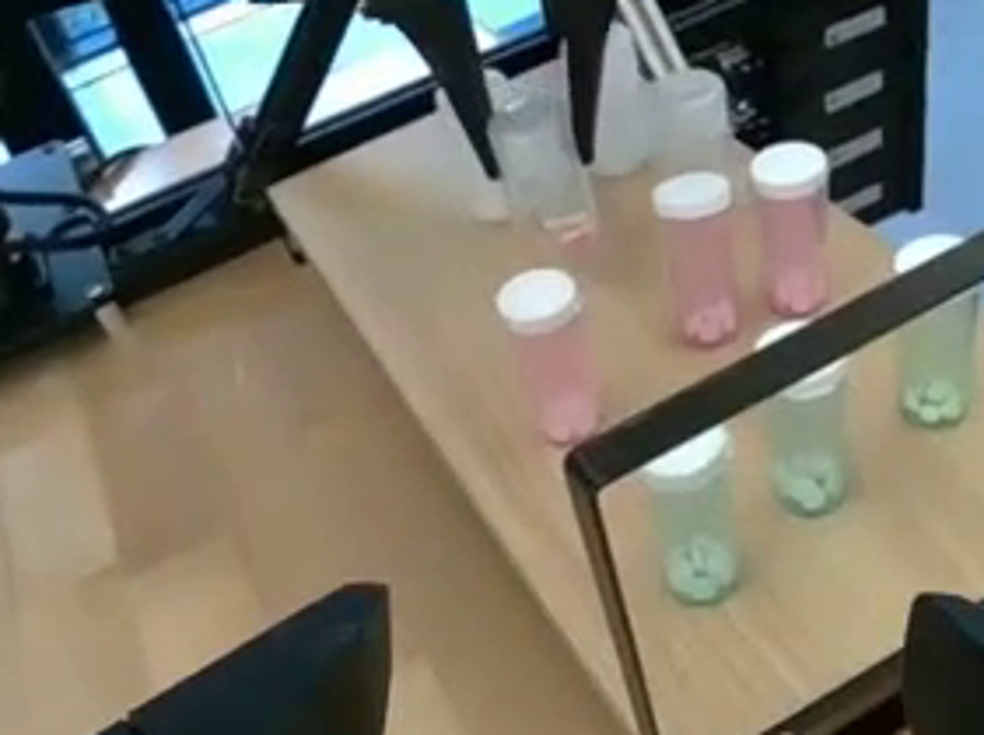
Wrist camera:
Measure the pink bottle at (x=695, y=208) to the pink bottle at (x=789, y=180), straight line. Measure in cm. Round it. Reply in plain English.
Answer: Going straight from the pink bottle at (x=695, y=208) to the pink bottle at (x=789, y=180) covers 3 centimeters.
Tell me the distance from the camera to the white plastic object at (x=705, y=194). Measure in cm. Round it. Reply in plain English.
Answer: Looking through the camera, the white plastic object at (x=705, y=194) is about 39 centimeters away.
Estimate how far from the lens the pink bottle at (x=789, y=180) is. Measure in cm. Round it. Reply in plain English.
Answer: The camera is separated from the pink bottle at (x=789, y=180) by 39 centimeters.
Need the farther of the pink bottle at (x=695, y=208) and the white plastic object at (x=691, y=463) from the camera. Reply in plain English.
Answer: Between the white plastic object at (x=691, y=463) and the pink bottle at (x=695, y=208), the one that lies farther from the camera is the pink bottle.
